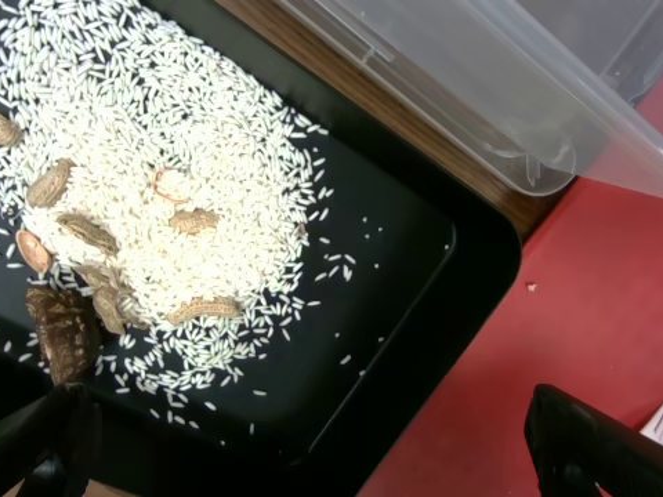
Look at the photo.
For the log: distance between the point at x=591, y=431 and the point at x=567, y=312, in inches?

About 7.9 in.

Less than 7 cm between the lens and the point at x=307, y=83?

Nope.

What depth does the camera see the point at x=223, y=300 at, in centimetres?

About 20.8 cm.

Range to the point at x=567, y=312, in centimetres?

About 25.6 cm.

